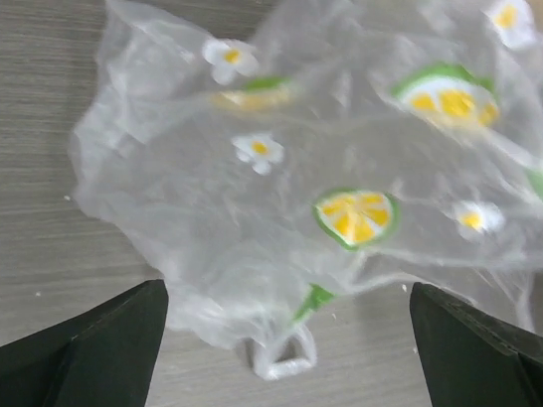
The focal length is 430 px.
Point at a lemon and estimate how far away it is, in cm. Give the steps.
Location: (355, 212)
Opposite edges: (324, 228), (391, 200)
Apparent span = √((391 − 324)² + (228 − 200)²) = 73 px
Physical span ≈ 4.6 cm
Depth = focal length × physical span ÷ apparent span = 430 × 4.6 ÷ 73 = 27.1 cm
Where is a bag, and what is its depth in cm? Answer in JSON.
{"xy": [314, 163], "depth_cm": 26.3}
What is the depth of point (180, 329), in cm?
33.9
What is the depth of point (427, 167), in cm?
23.9
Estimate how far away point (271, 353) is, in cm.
35.6
